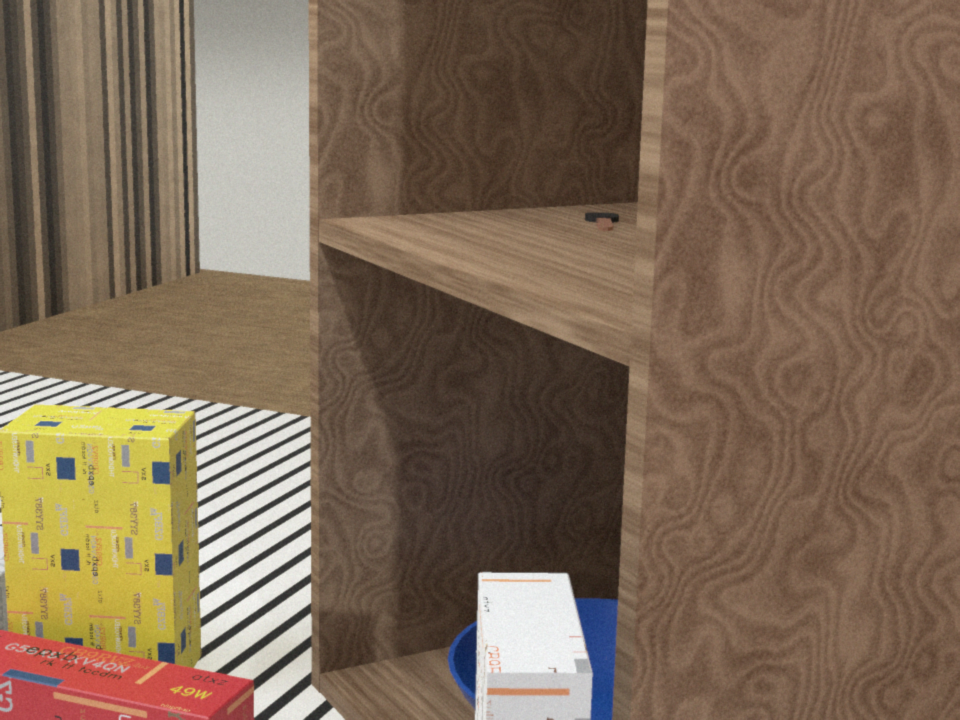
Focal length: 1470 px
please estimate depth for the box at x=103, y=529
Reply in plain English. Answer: Approximately 0.835 meters.
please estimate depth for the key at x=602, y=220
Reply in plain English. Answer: Approximately 0.805 meters.
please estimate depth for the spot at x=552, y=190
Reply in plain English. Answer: Approximately 0.868 meters.
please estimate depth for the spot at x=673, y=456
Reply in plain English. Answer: Approximately 0.550 meters.
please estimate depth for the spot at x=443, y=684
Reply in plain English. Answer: Approximately 0.857 meters.
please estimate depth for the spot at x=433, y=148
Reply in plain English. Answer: Approximately 0.825 meters.
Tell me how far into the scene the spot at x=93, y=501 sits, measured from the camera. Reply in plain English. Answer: It's about 0.831 meters away.
